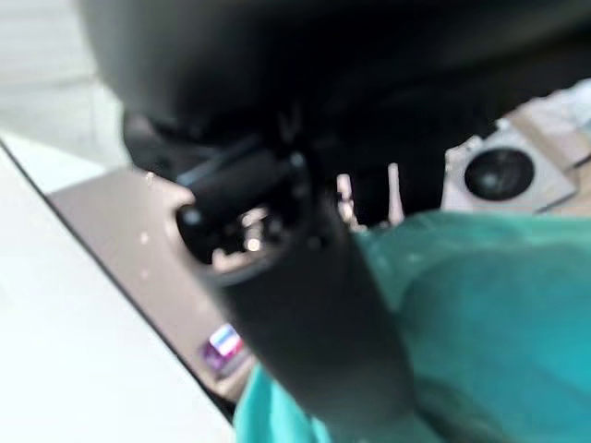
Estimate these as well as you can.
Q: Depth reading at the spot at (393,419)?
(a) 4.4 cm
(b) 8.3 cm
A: (b)
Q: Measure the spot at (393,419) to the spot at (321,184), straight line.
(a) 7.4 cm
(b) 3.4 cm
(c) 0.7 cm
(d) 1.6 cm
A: (a)
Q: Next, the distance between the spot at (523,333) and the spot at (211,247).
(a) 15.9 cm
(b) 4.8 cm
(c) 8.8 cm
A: (c)
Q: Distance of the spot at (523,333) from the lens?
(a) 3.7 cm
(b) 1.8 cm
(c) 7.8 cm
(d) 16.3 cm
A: (c)
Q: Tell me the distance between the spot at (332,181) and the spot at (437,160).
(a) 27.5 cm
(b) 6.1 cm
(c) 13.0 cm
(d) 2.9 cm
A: (b)
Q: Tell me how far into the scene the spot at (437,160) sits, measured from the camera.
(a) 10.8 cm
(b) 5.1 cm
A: (a)
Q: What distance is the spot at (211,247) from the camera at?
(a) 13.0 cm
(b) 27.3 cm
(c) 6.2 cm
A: (c)
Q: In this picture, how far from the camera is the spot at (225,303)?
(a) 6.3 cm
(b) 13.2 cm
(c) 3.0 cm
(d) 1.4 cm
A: (a)
